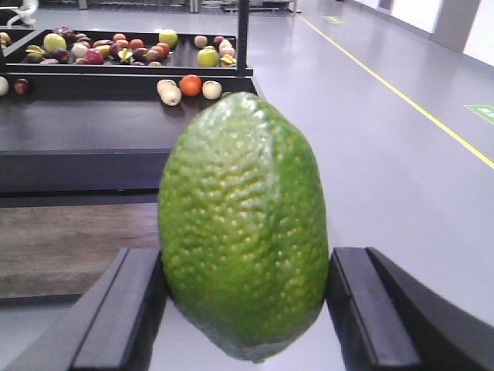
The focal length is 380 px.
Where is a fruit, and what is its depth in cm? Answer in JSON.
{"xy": [242, 212], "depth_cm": 10.5}
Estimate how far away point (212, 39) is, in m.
2.35
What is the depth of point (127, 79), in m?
1.63
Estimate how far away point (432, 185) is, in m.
2.39
